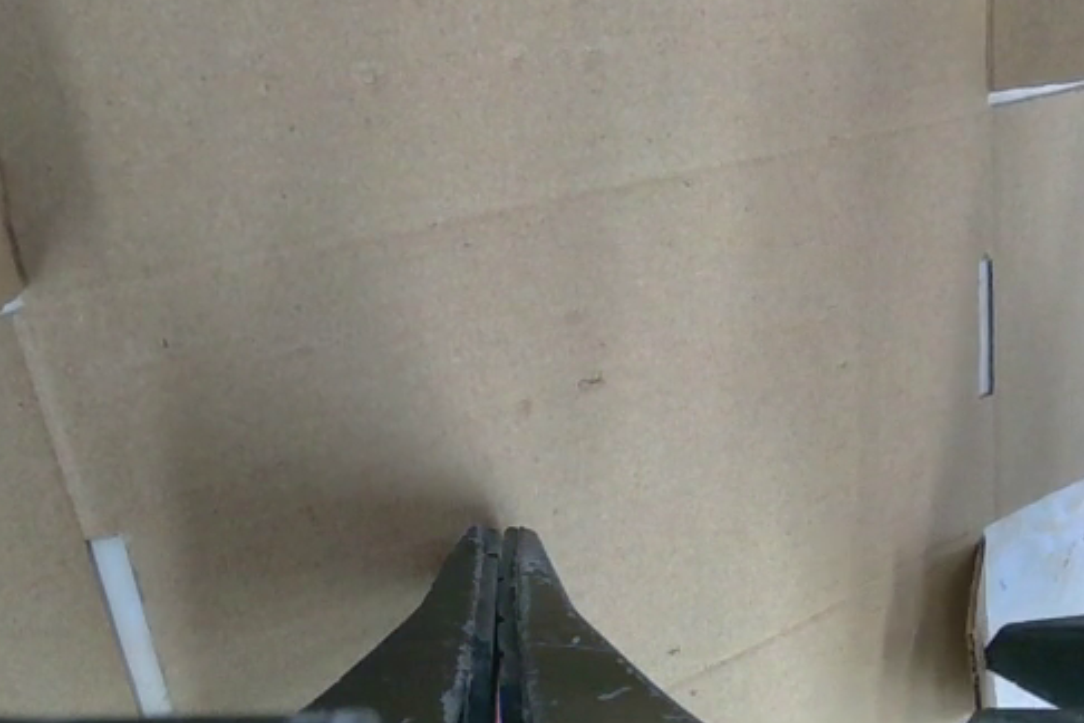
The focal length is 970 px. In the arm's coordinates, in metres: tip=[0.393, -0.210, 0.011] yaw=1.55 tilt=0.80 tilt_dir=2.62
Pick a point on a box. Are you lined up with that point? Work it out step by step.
Box: at (511, 210)
Spot straight below the gripper: (490, 548)
Gap right in the image: about 0.002 m
Gap up in the image: about 0.052 m
Image right, in the arm's axes = (cos(yaw), sin(yaw)) = (cos(1.55), sin(1.55)) = (0.021, 1.000)
Image up, in the arm's axes = (-sin(yaw), cos(yaw)) = (-1.000, 0.021)
Move = gap right * image right + gap up * image up = 0.002 * (0.021, 1.000) + 0.052 * (-1.000, 0.021) = (-0.052, 0.003) m
New position = tip + move = (0.393, -0.210) + (-0.052, 0.003) = (0.341, -0.207) m
Distance to move = sqrt((-0.052)^2 + 0.003^2) = 0.052 m
Lined up (within 0.02 m)? 0.052 >= 0.02, so no
